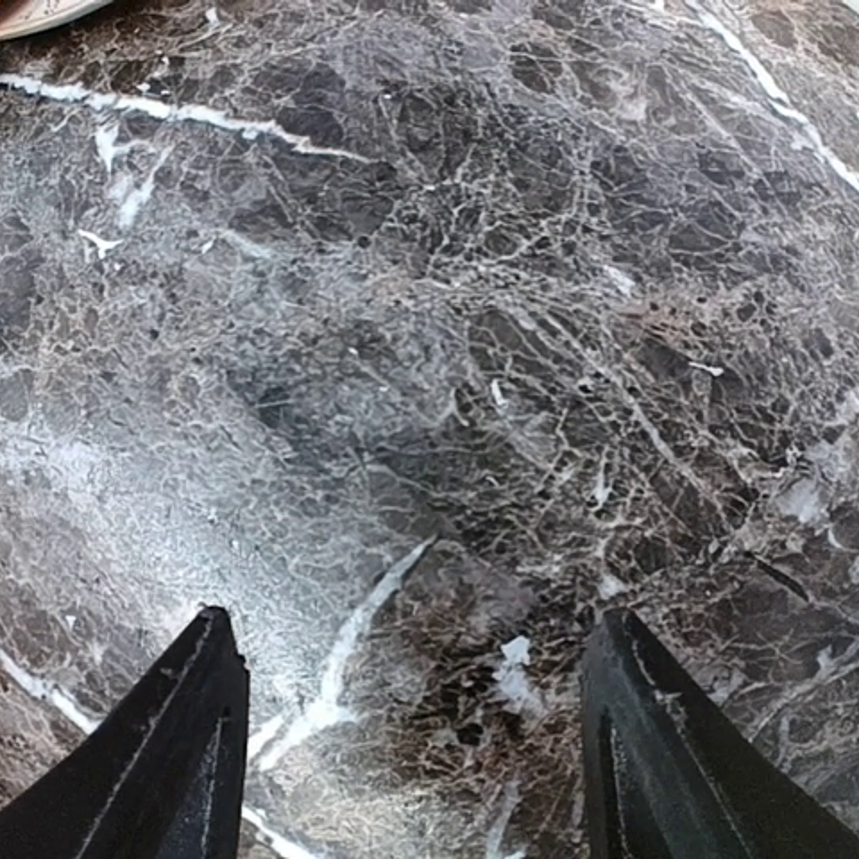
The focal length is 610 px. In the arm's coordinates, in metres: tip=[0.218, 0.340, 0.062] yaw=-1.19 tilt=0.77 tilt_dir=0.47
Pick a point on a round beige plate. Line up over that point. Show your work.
Round beige plate: at (2, 27)
Going straight down, the gripper lands at: (437, 604)
Offset right in the picture ≈ -0.149 m
Offset up in the picture ≈ 0.181 m
Picture right, in the arm's axes = (cos(yaw), sin(yaw)) = (cos(-1.19), sin(-1.19)) = (0.372, -0.928)
Picture up, in the arm's axes = (-sin(yaw), cos(yaw)) = (0.928, 0.372)
Move = offset right × picture right + offset up × picture up = -0.149 × (0.372, -0.928) + 0.181 × (0.928, 0.372) = (0.113, 0.206) m
Goal = tip + move = (0.218, 0.340) + (0.113, 0.206) = (0.331, 0.546) m
Length of the move = √(0.113² + 0.206²) = 0.235 m
Lined up already (within 0.02 m)? 0.235 ≥ 0.02, so no
